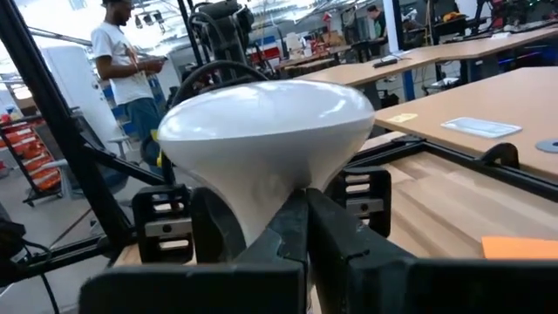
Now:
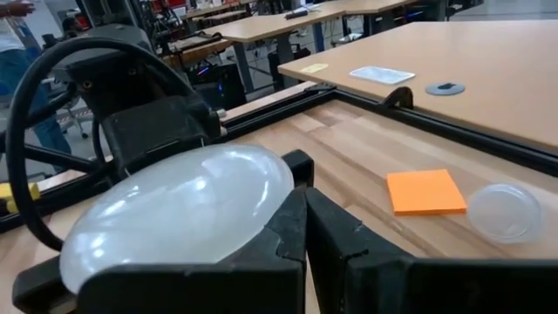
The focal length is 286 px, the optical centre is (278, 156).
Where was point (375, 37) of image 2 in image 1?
[474, 84]
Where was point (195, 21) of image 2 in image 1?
[287, 70]
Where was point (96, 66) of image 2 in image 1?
moved
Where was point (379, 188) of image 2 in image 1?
[472, 252]
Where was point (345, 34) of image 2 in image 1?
[439, 79]
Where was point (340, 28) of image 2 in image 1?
[433, 73]
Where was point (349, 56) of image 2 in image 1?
[442, 105]
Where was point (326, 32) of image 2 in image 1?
[417, 77]
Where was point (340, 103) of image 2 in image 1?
[430, 156]
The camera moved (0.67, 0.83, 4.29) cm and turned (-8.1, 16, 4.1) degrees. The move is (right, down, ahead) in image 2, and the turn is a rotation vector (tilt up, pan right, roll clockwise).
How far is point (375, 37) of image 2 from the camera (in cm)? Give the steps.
Same point in image 1: (474, 84)
Lens distortion: small
Corrected for the turn = (474, 84) rotated by (8.1, -16, -4.1) degrees = (373, 42)
Disparity in y = 42 - 37 = 5 px, too small to triangulate
Depth ~ 121.7 cm
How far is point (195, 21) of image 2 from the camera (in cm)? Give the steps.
Same point in image 1: (287, 70)
Lens distortion: small
Corrected for the turn = (287, 70) rotated by (8.1, -16, -4.1) degrees = (195, 22)
Disparity in y = 22 - 21 = 1 px, too small to triangulate
Depth ~ 356.8 cm
